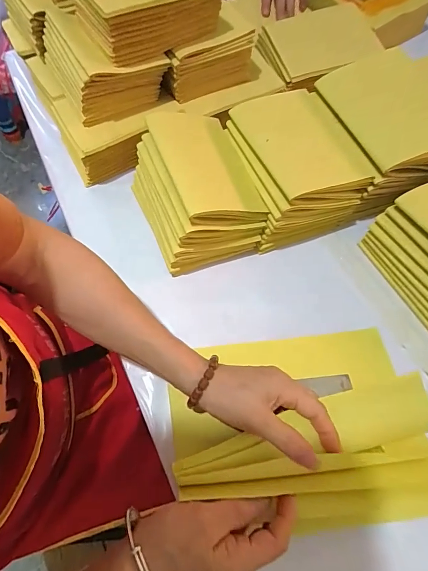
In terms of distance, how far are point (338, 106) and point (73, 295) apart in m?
0.43

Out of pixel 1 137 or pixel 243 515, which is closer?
pixel 243 515

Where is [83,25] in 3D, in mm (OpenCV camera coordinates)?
(-178, -355, 423)

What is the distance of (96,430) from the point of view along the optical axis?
0.46 m

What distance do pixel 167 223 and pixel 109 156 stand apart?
14.8 centimetres

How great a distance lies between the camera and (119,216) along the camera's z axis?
0.60m

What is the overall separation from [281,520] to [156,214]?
33.2cm

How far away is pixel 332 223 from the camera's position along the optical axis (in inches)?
19.20

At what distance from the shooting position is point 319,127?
1.639ft

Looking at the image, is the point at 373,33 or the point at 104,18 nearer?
the point at 104,18

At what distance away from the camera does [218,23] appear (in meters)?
0.45

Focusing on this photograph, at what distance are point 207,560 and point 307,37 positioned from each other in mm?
733

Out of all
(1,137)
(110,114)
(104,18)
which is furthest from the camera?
(1,137)

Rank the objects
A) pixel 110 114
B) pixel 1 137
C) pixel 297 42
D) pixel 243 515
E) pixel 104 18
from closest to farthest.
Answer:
pixel 243 515 → pixel 104 18 → pixel 110 114 → pixel 297 42 → pixel 1 137

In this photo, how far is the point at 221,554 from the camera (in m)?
0.27

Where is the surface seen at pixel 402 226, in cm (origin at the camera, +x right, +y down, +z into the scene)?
(21.4, -7.3, 44.5)

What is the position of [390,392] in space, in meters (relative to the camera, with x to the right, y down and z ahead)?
(0.147, 0.088, 0.344)

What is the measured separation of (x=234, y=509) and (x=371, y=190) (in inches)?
14.67

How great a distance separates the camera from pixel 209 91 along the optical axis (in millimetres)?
508

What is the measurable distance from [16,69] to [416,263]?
737 millimetres

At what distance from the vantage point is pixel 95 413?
1.558 feet

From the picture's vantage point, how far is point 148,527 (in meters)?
0.28

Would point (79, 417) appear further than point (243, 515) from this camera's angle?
Yes
